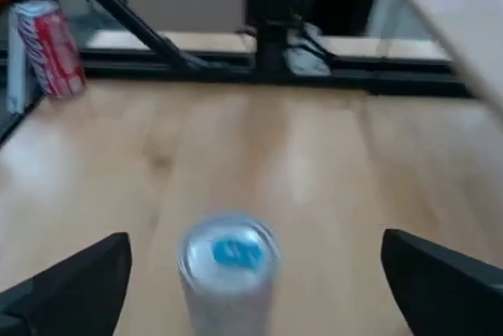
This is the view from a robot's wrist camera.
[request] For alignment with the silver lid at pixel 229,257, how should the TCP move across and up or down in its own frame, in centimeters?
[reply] left by 0.8 centimeters / down by 3.5 centimeters
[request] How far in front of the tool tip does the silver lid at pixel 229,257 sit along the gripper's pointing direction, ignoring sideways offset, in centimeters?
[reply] 5.8 centimeters
